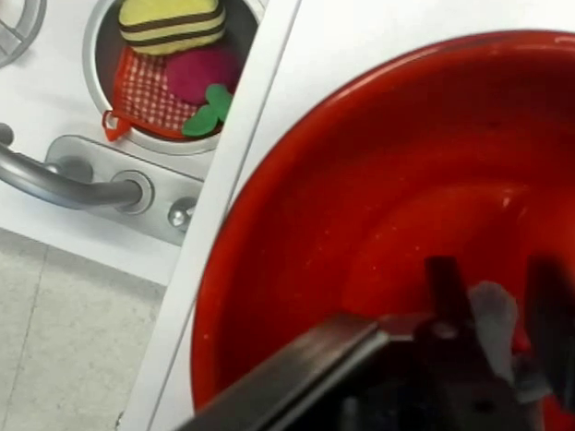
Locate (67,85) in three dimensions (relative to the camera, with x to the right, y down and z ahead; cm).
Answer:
(-18.7, -11.3, 62.4)

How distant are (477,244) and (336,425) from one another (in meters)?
0.104

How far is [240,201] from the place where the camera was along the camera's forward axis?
15.2 centimetres

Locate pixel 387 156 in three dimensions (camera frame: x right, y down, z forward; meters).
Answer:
(0.026, -0.015, 0.173)

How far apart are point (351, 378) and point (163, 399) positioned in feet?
0.414

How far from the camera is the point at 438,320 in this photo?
0.426 feet

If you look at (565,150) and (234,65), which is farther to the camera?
(234,65)

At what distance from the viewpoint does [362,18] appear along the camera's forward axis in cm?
20.9

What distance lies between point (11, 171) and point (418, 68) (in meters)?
0.369

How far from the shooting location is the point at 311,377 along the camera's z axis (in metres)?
0.111

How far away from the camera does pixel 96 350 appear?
3.695ft

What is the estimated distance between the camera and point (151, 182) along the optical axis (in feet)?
2.003

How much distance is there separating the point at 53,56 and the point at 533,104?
537 millimetres

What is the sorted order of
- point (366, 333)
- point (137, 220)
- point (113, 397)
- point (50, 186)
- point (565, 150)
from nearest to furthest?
point (366, 333)
point (565, 150)
point (50, 186)
point (137, 220)
point (113, 397)

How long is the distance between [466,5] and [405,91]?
72 millimetres

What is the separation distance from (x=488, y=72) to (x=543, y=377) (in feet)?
0.248

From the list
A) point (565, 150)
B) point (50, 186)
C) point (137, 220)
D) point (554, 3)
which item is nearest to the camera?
point (565, 150)

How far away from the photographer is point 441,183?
19.3cm

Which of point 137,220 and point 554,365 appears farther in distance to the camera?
point 137,220

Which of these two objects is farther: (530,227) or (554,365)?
(530,227)

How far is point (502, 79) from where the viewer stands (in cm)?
15.9

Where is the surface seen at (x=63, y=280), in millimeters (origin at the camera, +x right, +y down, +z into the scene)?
(-347, 103, 1122)

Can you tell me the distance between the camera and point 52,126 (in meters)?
0.628
